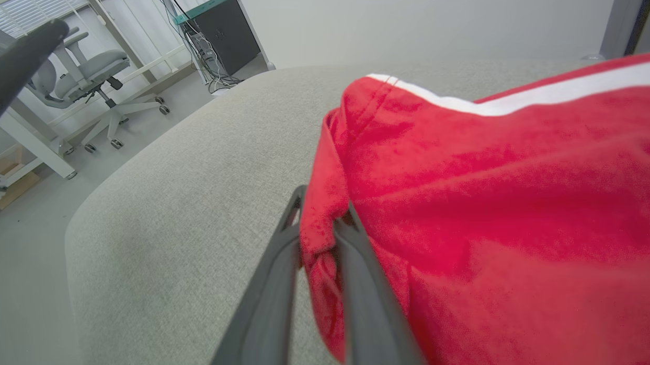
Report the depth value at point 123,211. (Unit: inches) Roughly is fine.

11 in

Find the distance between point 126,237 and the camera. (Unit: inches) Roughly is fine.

10 in

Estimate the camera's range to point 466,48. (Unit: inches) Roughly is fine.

21 in

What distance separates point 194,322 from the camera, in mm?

163 mm

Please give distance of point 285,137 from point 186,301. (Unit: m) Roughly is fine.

0.19 m

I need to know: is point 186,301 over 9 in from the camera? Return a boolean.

False

